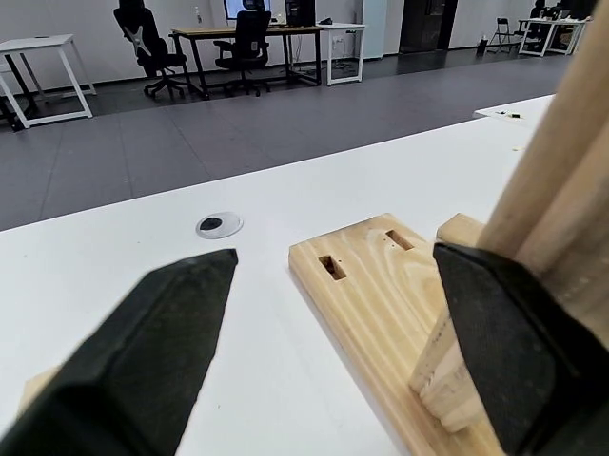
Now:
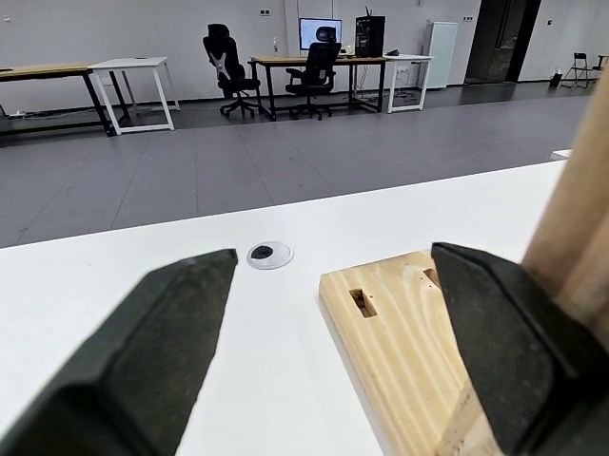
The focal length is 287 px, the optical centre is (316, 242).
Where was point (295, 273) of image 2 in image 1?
[249, 241]
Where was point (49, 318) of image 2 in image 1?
out of view
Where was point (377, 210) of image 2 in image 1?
[324, 175]
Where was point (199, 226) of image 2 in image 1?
[138, 208]
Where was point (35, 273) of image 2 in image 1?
out of view
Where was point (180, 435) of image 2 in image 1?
on the gripper
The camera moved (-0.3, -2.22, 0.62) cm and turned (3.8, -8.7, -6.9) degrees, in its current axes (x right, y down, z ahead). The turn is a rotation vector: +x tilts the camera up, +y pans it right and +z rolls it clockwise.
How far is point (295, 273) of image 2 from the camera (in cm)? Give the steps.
Match in image 1: (249, 241)
Lens distortion: small
With the camera's turn undone = (249, 241) rotated by (-3.8, 8.7, 6.9) degrees = (293, 255)
Shift in y = 255 - 273 = -18 px
Pixels from centre = 255 - 242 = 13 px
Depth = (focal length * move down - pixels from centre * move ahead) / shift = (287 * (-2.22) - 13 * 0.62) / (-18) = (-637.14 - 8.06) / (-18) = -645.2 / (-18) = 35.8 cm
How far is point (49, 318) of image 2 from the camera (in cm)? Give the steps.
Match in image 1: out of view, so can't triangulate
Estimated depth: about 30.8 cm
